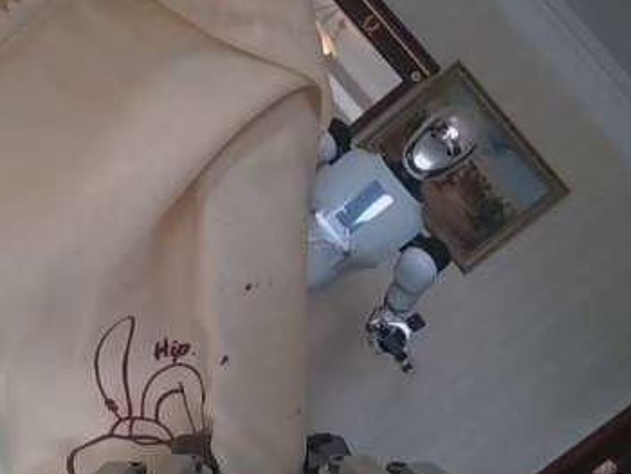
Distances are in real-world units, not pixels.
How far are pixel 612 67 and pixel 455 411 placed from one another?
175.8 cm

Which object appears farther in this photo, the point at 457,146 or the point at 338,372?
the point at 338,372

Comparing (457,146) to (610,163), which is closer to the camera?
(457,146)

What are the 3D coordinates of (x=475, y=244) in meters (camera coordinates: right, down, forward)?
(0.747, 0.041, 3.495)

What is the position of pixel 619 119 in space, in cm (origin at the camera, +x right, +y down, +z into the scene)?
(139.4, -53.6, 352.9)

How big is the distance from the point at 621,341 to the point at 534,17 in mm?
1578

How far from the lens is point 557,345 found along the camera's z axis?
3.499 metres

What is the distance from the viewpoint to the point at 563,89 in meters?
3.531

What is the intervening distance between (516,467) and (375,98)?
189.7 cm

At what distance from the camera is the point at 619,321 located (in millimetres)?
3503

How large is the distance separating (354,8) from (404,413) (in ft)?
6.430

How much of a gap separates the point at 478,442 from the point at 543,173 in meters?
1.315

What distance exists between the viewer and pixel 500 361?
3.497m

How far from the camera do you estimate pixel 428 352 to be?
11.445ft

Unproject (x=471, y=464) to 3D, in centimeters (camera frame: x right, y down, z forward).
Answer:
(74.9, 110.5, 347.5)

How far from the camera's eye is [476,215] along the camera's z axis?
11.470 ft

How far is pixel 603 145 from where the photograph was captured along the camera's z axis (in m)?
3.525

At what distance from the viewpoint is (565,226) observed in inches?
138.42

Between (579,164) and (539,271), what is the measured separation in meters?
0.528

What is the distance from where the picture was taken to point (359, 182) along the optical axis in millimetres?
1859

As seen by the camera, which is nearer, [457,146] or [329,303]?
[457,146]
